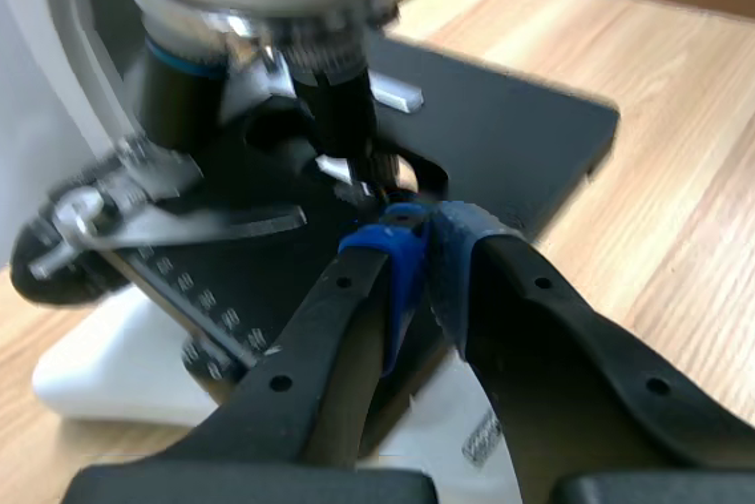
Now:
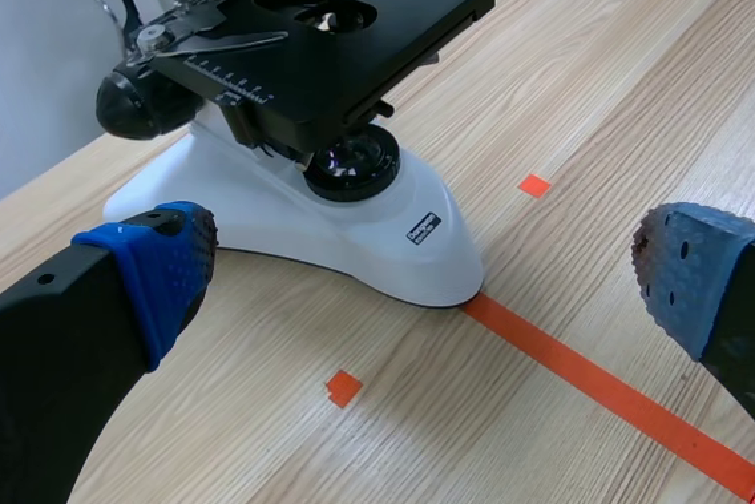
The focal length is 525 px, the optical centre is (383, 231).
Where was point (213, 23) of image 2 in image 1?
[181, 182]
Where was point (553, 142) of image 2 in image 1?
[619, 267]
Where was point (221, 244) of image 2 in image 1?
hidden
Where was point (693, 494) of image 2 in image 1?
out of view
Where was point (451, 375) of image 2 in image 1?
out of view
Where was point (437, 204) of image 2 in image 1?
hidden
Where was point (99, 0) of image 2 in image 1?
hidden
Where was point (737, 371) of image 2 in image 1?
on the gripper
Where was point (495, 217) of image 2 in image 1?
hidden
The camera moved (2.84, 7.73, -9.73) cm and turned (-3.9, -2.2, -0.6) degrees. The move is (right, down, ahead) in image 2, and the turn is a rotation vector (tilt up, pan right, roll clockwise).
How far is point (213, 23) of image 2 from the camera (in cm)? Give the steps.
Match in image 1: (181, 182)
Lens distortion: small
Corrected for the turn = (181, 182) rotated by (3.9, 2.2, 0.6) degrees = (203, 145)
Shift in y = 145 − 23 = 122 px
Pixels from centre = 145 − 231 = -86 px
Depth = (focal length × move down − pixels from centre × move ahead) / shift = (525 × 7.73 − (-86) × (-9.73)) / 122 = (4058.25 − 836.78) / 122 = 3221.47 / 122 = 26.4 cm
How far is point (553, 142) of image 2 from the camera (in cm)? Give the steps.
Match in image 1: (619, 267)
Lens distortion: small
Corrected for the turn = (619, 267) rotated by (3.9, 2.2, 0.6) degrees = (643, 234)
Shift in y = 234 − 142 = 92 px
Pixels from centre = 234 − 231 = 3 px
Depth = (focal length × move down − pixels from centre × move ahead) / shift = (525 × 7.73 − 3 × (-9.73)) / 92 = (4058.25 − (-29.19)) / 92 = 4087.44 / 92 = 44.4 cm
